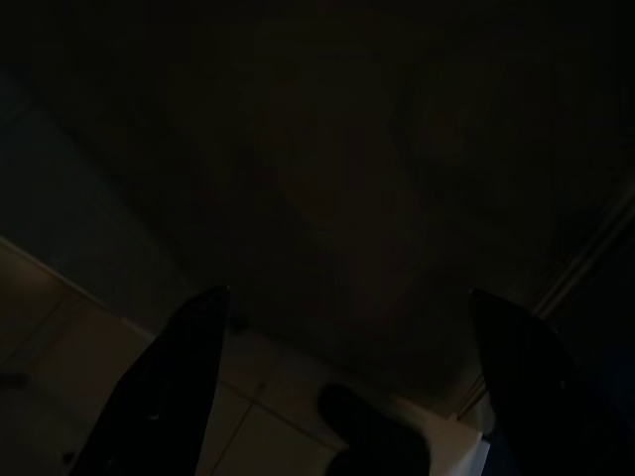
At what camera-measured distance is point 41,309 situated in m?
0.845

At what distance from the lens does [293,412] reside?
1.999 ft

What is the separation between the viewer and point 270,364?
2.137ft

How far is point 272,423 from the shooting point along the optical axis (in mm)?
603

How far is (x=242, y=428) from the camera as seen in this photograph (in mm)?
603

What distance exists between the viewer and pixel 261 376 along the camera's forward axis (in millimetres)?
644

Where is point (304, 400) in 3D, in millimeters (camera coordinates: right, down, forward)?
(-26, 251, 616)

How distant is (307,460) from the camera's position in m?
0.570

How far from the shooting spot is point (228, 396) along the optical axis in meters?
0.632

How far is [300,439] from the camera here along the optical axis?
586 mm
